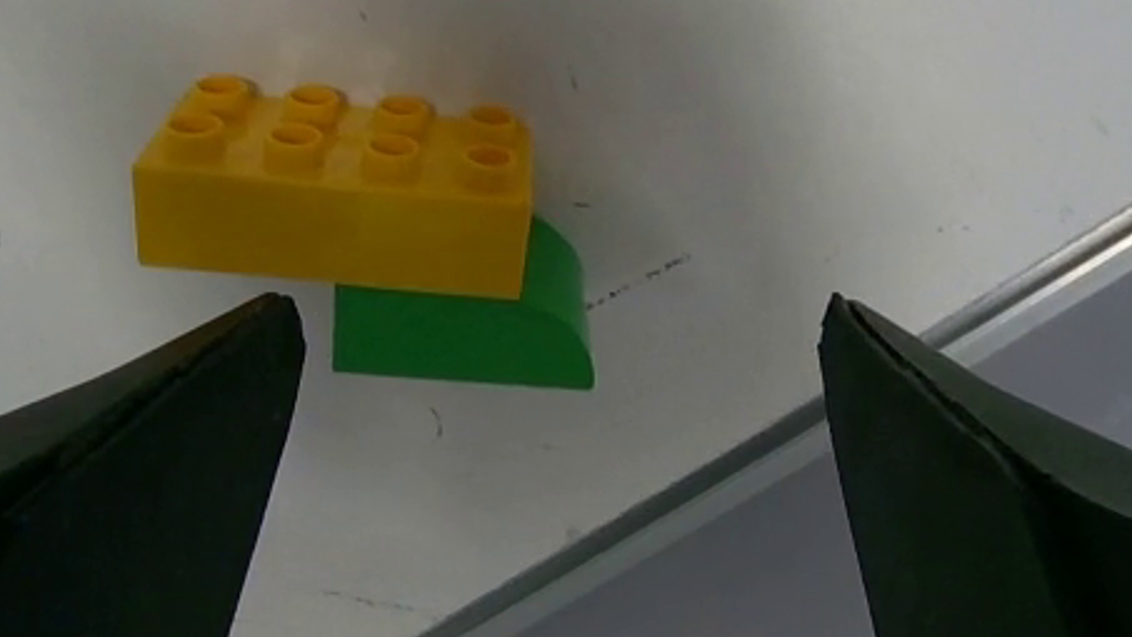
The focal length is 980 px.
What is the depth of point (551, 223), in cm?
20.1
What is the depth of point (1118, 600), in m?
0.07
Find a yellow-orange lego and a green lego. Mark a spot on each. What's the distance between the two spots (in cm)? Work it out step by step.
Yellow-orange lego: pixel (303, 186), depth ≈ 15.9 cm
Green lego: pixel (426, 335), depth ≈ 17.5 cm
Difference in the image plane ≈ 3.2 cm
Depth difference = 17.5 - 15.9 = 1.6 cm
Total distance = √(difference in the image plane² + depth difference²) = √(3.2² + 1.6²) = 3.6 cm
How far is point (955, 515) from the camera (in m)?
0.09
